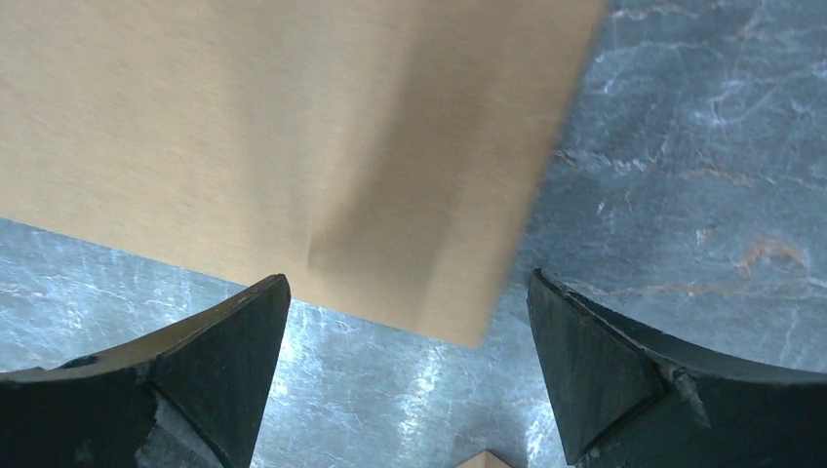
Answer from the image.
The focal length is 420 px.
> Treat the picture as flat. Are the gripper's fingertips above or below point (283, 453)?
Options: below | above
above
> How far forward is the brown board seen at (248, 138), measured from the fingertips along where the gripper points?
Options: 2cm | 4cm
4cm
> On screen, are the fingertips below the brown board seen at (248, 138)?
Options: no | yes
yes
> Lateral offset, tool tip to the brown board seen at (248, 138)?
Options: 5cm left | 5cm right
5cm left
